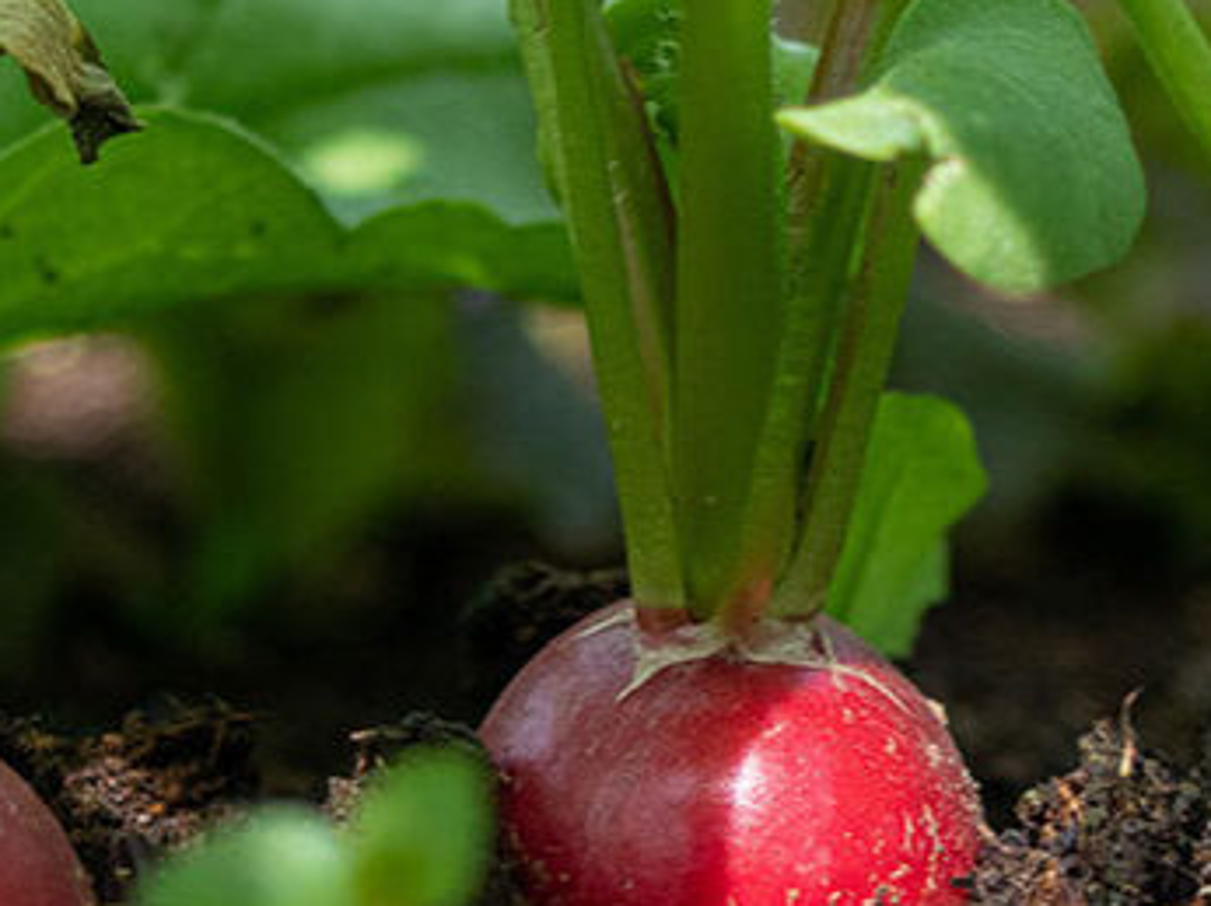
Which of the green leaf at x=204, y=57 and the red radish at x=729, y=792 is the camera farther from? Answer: green leaf
